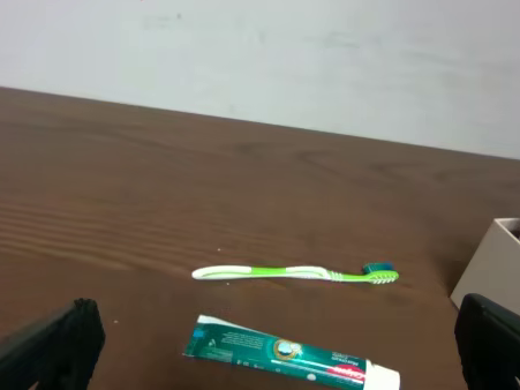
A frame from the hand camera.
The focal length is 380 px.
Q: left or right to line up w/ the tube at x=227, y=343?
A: left
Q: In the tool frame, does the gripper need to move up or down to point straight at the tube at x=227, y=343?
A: down
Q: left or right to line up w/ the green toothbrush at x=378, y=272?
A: right
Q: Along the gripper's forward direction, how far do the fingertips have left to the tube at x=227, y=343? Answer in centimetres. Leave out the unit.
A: 11.4
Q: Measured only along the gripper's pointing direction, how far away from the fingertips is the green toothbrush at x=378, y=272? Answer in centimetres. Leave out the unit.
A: 20.7
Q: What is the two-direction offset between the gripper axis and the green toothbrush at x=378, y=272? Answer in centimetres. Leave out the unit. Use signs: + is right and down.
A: 10.1, 15.7
